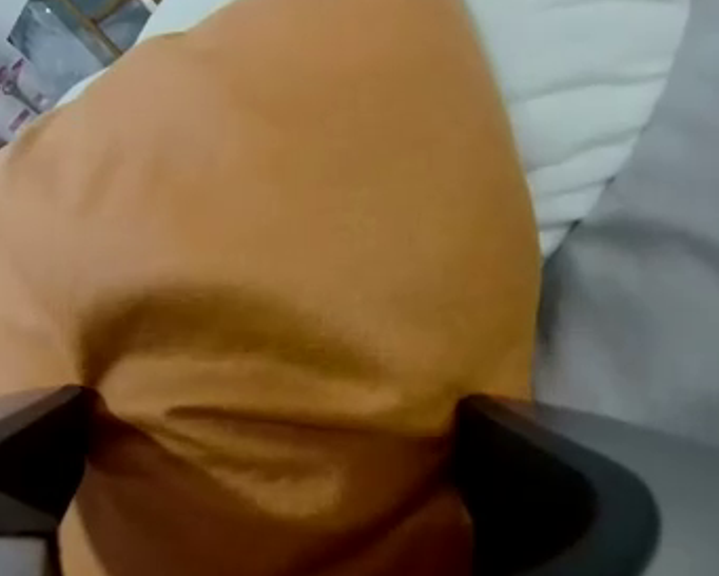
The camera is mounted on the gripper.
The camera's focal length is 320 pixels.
What's the z-distance of the point at (81,36) from the camera? Roughly is fine. Write numbers in words. -> Eighty-one centimetres.
Is the point at (9,108) nearer to the point the photo was taken from than the point at (66,53)? Yes or no? -> No.
Calculate the distance from the point at (81,68) to the point at (66,30). Roughly is fine. Write numbers in words. -> Twenty-three centimetres.
Which of the point at (104,26) and the point at (66,30) is the camera farther from? -> The point at (104,26).
